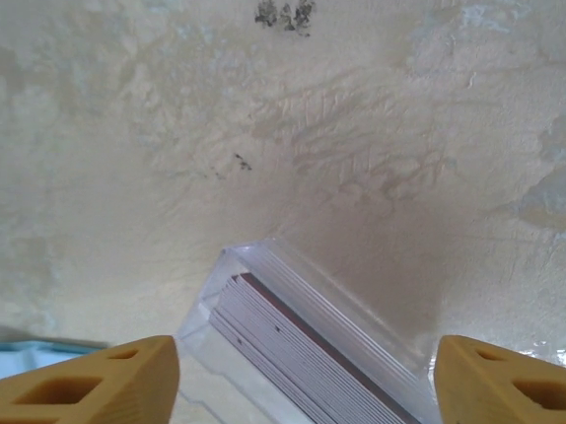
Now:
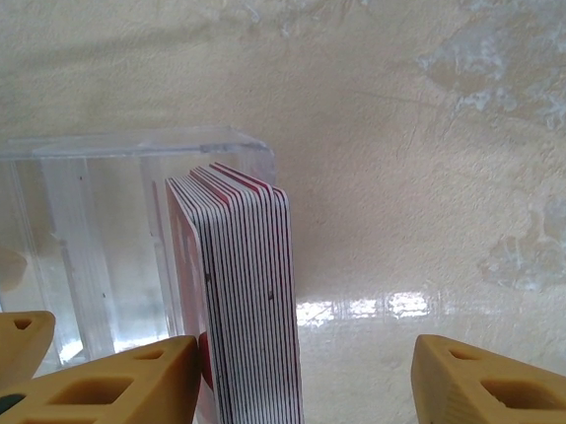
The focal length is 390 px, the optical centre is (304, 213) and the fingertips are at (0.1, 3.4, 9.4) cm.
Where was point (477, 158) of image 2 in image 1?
out of view
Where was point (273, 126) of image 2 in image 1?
[389, 266]
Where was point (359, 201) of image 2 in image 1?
[470, 323]
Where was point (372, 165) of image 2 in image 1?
[478, 293]
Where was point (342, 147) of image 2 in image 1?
[449, 279]
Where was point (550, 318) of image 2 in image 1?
out of view
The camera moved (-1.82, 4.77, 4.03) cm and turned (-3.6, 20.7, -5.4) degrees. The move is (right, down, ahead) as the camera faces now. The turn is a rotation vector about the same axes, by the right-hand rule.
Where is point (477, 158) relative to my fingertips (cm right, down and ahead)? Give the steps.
Match in image 1: out of view, so can't triangulate
Depth ≈ 15.0 cm
Right of the camera = (x - centre x) × depth / focal length = (477 - 304) × 15.0 / 390 = 6.7 cm
Down from the camera = (y - centre y) × depth / focal length = (158 - 213) × 15.0 / 390 = -2.1 cm
From the fingertips = (right, down, depth) - fingertips = (6.7, -2.1, 15.0) - (0.1, 3.4, 9.4) = (6.6, -5.5, 5.6) cm
Is that point where the fingertips would close? no
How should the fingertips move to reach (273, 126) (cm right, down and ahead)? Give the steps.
Match in image 1: (389, 266)
Lens distortion: small
Without the rotation = (389, 266) rotated by (3.6, -20.7, 5.4) degrees = (242, 242)
Shift in y = 242 - 126 = 116 px
Pixels from centre = 242 - 213 = 29 px
Depth = (focal length × move down - pixels from centre × move ahead) / shift = (390 × 4.77 - 29 × 4.03) / 116 = (1860.3 - 116.87) / 116 = 1743.43 / 116 = 15.0 cm
Right of the camera = (x - centre x) × depth / focal length = (273 - 304) × 15.0 / 390 = -1.2 cm
Down from the camera = (y - centre y) × depth / focal length = (126 - 213) × 15.0 / 390 = -3.3 cm
From the fingertips = (right, down, depth) - fingertips = (-1.2, -3.3, 15.0) - (0.1, 3.4, 9.4) = (-1.3, -6.7, 5.6) cm
Is that point where the fingertips would close? no
